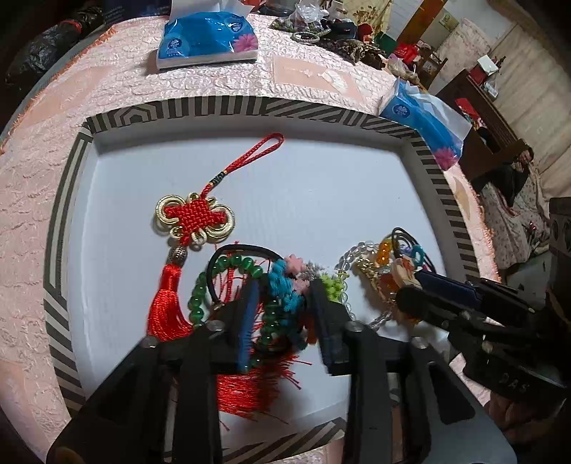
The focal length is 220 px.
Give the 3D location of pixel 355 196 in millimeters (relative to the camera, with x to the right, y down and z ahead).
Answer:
(62, -32, 178)

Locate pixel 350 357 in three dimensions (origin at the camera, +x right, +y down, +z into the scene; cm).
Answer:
(2.3, 4.1, 6.2)

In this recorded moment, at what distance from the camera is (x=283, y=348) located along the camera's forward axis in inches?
4.57

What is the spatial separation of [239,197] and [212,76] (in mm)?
173

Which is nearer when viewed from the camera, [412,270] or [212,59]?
[412,270]

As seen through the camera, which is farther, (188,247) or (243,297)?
(188,247)

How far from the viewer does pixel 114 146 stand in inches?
5.13

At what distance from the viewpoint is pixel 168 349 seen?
0.064m

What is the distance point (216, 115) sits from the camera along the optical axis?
0.147 meters

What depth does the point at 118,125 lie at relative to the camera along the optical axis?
4.71 inches

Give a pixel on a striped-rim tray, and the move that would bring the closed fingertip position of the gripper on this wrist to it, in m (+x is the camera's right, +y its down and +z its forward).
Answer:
[250,107], offset (-0.025, -0.133, 0.020)

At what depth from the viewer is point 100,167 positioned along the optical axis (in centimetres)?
12.4

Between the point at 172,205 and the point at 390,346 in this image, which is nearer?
the point at 390,346

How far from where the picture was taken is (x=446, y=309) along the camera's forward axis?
0.098m

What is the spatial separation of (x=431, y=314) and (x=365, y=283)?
57 millimetres

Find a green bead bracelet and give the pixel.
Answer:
(197, 302)

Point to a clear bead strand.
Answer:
(348, 257)

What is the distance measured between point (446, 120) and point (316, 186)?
0.237 m

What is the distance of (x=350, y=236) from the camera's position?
0.162m

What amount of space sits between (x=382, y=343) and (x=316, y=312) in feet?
0.106
